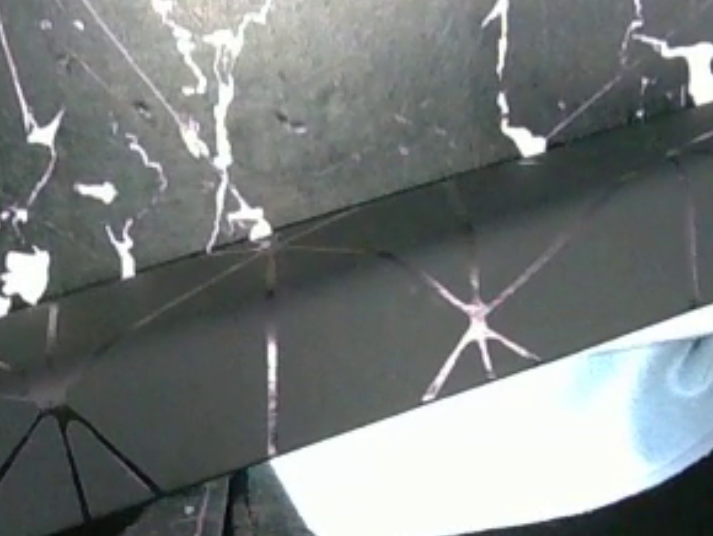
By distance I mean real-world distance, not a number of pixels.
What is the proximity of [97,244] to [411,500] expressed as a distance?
2.53 inches

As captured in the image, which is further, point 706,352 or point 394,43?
point 706,352

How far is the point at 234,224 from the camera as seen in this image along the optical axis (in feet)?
0.459

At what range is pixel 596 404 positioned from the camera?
161 millimetres

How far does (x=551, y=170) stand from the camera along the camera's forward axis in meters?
0.141

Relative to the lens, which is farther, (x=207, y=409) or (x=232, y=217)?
(x=232, y=217)

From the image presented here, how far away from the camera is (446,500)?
0.514 feet

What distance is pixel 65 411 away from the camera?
0.109 meters

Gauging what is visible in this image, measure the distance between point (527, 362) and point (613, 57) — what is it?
2.16 inches

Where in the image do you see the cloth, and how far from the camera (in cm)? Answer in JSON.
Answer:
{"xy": [529, 441], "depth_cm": 15.9}

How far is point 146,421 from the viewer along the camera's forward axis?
0.112 metres

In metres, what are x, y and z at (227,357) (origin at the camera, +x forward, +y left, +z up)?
(0.116, 0.016, -0.011)

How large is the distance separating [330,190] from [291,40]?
0.022m

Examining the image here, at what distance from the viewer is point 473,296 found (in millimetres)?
125

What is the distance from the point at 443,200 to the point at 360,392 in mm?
33

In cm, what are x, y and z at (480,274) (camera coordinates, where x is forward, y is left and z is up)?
(12.5, -1.5, -0.1)

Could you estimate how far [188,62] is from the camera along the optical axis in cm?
13.2

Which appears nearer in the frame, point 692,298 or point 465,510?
point 692,298
